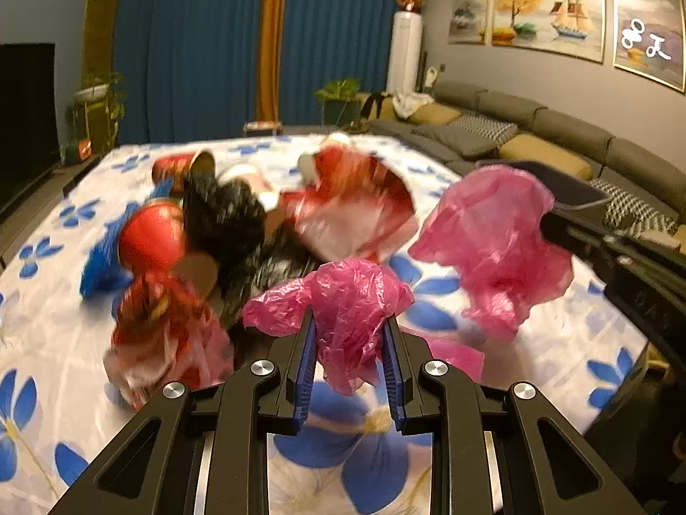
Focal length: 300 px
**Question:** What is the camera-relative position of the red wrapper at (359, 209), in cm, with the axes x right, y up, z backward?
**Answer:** 0.8, 2.4, -22.6

